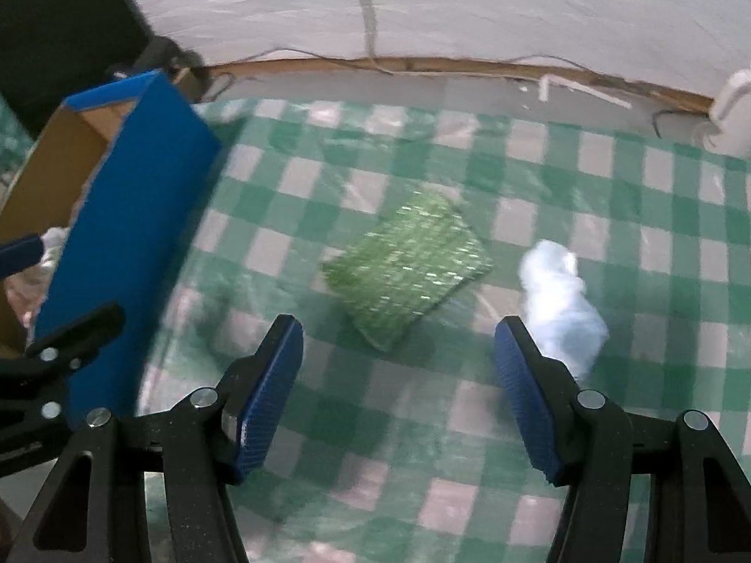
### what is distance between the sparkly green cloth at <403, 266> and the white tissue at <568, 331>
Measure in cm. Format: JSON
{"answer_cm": 12.0}

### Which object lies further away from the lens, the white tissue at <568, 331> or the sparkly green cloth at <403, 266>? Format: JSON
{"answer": "sparkly green cloth"}

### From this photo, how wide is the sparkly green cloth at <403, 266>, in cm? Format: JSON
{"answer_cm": 7.1}

